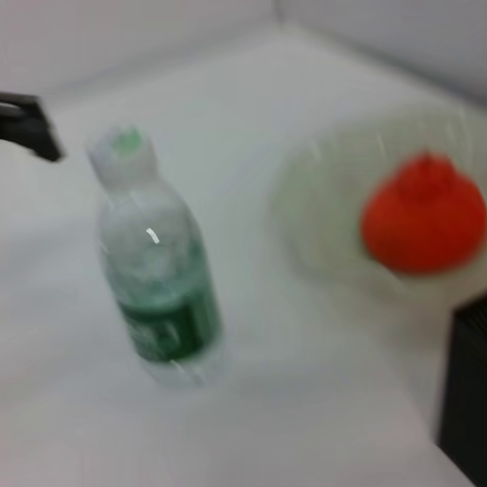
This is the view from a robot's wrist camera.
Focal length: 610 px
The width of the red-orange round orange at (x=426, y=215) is 8.0 cm.
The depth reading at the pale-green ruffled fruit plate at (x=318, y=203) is 50.2 cm.
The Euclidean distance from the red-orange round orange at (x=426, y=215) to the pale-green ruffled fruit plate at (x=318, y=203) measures 11.1 cm.
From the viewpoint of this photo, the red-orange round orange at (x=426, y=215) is 40.5 cm away.
